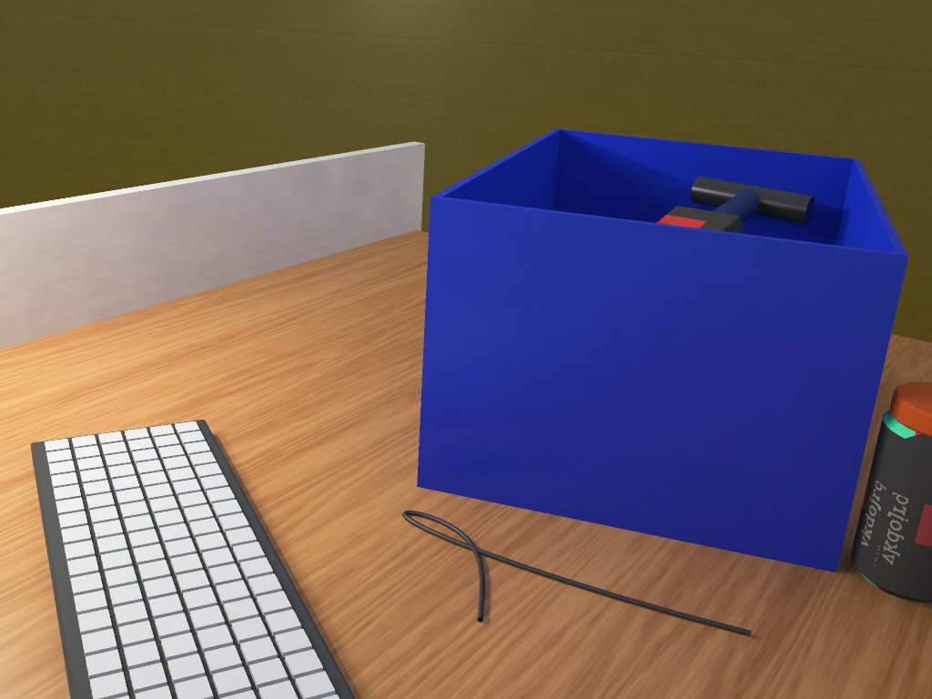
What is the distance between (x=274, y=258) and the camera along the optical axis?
122.5 centimetres

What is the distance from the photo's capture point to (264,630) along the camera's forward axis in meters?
0.532

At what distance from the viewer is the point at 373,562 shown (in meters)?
0.630

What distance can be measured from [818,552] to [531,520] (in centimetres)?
19.5

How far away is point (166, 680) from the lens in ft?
1.607

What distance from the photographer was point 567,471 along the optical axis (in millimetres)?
686

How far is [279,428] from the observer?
0.807m

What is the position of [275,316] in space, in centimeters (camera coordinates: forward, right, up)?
(106.9, -21.1, 3.7)

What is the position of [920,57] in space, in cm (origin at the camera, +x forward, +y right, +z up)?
(291.4, 137.0, 87.9)

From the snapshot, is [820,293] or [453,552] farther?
[453,552]

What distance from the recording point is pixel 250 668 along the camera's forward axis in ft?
1.647

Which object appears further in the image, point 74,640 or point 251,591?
point 251,591

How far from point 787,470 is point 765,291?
12.3 centimetres

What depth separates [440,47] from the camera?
2958 mm

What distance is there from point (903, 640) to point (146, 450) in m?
0.530

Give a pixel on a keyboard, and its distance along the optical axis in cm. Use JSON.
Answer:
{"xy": [170, 574], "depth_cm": 58.0}

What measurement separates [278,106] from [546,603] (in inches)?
105.75

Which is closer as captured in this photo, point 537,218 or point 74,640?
point 74,640
